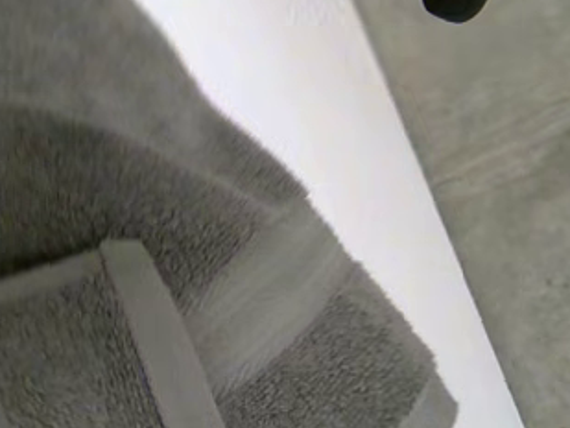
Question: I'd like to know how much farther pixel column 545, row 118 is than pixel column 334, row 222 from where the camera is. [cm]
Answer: Roughly 11.8 cm

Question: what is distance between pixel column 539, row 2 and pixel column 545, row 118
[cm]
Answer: Roughly 9.3 cm

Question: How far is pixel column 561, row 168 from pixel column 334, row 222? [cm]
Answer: Roughly 20.7 cm

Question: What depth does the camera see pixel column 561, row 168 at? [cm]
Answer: Roughly 57.9 cm

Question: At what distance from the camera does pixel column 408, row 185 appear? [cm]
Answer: Roughly 60.2 cm

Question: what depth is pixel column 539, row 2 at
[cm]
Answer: Roughly 59.8 cm

